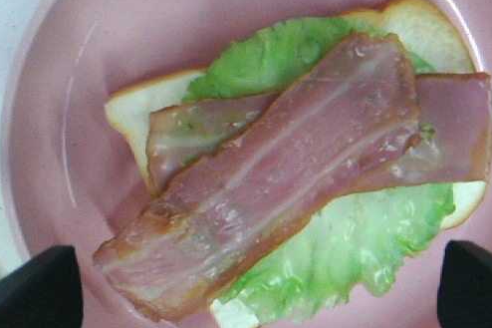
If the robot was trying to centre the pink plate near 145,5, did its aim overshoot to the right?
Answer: yes
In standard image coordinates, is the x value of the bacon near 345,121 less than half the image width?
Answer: no
